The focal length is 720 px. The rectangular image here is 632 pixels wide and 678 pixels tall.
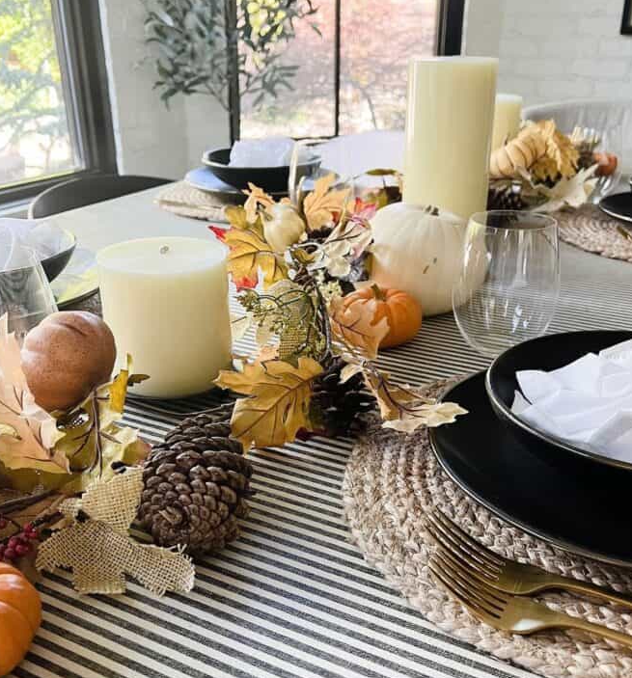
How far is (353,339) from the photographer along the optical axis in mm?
512

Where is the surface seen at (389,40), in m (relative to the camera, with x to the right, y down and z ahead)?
(0.33, -1.35, 3.21)

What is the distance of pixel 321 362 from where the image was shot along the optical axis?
1.71 ft

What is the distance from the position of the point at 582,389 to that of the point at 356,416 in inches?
6.6

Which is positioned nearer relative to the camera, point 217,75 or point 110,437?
point 110,437

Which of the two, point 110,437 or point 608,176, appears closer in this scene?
point 110,437

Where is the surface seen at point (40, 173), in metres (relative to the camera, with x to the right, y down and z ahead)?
(-0.98, -0.59, 2.55)

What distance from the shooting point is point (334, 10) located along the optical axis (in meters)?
3.09

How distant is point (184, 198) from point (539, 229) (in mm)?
771

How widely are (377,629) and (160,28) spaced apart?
2.77 m

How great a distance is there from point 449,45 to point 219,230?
296cm

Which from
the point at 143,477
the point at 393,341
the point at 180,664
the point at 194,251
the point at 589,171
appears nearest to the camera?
the point at 180,664

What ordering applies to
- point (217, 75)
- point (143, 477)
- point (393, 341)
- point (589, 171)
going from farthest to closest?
point (217, 75), point (589, 171), point (393, 341), point (143, 477)

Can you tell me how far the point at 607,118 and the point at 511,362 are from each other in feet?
5.92

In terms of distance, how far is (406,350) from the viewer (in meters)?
0.69

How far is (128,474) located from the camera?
0.38 m

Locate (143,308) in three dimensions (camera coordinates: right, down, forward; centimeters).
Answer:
(-13, -2, 55)

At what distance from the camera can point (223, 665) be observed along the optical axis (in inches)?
13.3

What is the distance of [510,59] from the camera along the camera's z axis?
309 centimetres

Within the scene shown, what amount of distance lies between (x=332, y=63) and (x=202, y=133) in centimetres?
67

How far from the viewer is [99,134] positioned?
2694 mm

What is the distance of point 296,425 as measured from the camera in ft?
1.60

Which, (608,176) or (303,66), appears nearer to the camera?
(608,176)
